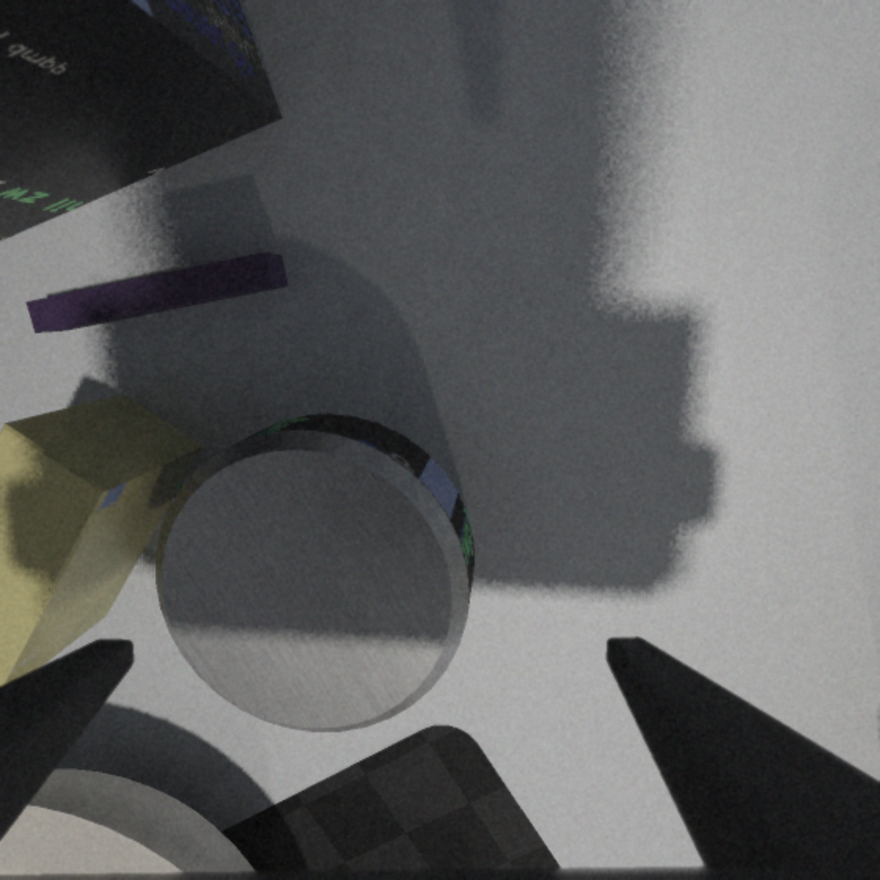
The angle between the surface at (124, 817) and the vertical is 7°.
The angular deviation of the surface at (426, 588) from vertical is 90°.
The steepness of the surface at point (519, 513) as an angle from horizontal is 0°.
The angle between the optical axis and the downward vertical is 13°.
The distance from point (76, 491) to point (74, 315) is 2 in.
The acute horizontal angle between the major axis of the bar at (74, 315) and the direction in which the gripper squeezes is 11°.
